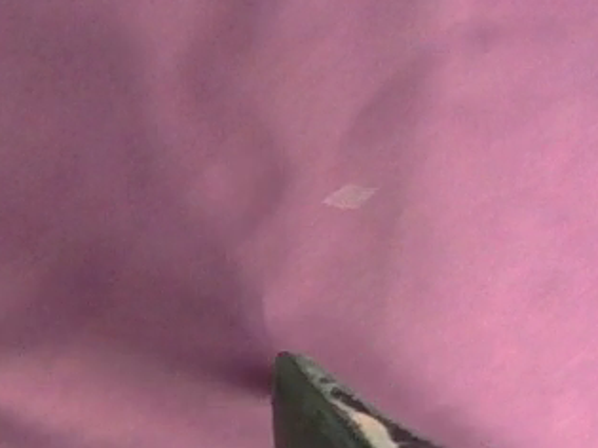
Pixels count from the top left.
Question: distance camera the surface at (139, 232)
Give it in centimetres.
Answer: 14.0 centimetres.

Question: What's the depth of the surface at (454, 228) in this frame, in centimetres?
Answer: 16.2 centimetres.

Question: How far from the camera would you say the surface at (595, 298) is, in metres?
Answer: 0.181 metres.

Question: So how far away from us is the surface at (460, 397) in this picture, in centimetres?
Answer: 18.1 centimetres.

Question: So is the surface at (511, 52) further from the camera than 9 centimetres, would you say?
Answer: Yes.

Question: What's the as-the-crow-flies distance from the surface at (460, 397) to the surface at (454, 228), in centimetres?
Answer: 4.1 centimetres.

